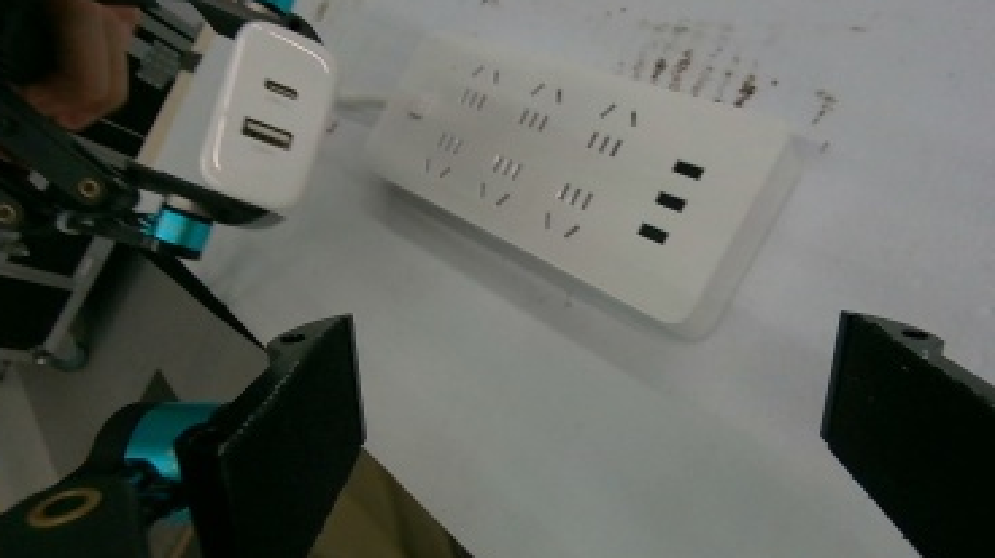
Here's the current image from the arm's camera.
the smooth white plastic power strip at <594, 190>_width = 3.3 in.
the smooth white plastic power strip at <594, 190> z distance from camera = 9.6 in.
